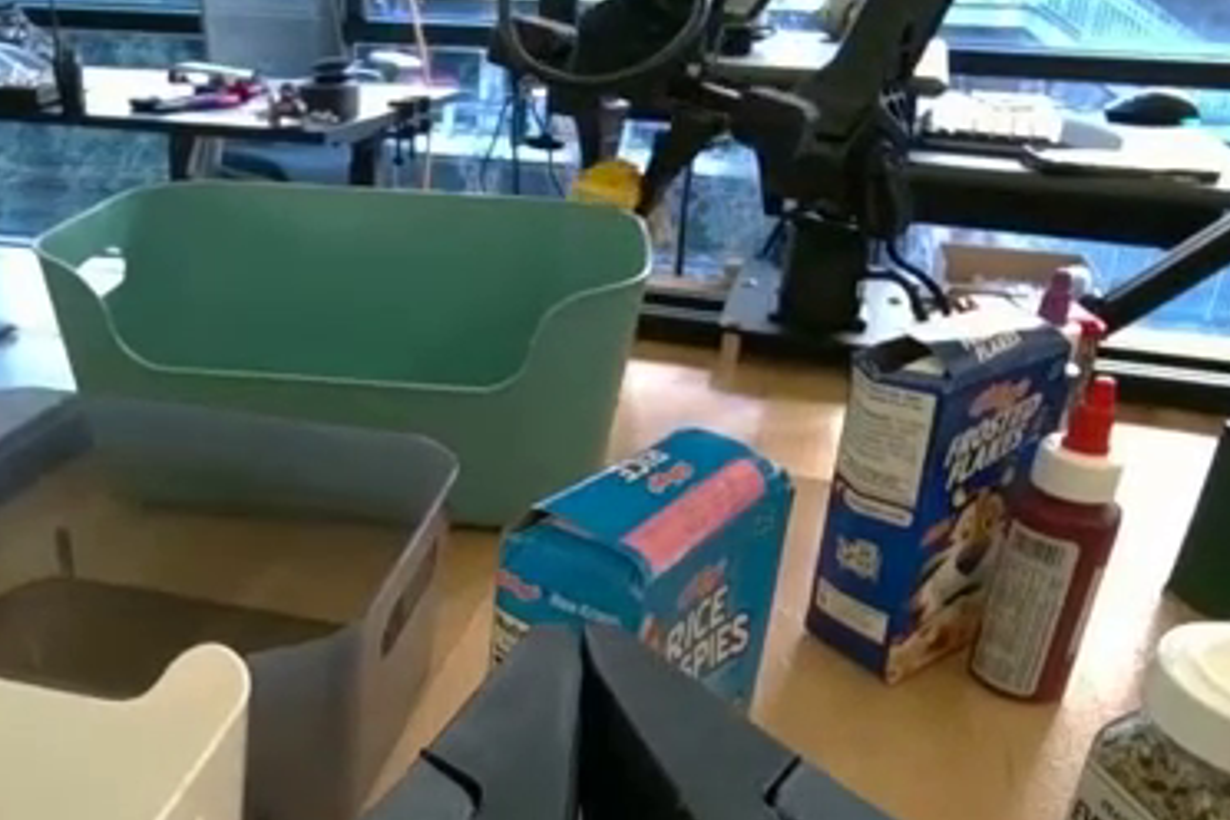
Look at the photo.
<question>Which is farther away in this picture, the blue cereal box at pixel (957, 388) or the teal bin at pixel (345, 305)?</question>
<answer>The teal bin</answer>
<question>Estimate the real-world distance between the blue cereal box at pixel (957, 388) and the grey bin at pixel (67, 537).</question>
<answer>13.5in</answer>
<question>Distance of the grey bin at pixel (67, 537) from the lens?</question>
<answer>17.4in</answer>
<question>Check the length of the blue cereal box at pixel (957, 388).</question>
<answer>5.3in</answer>
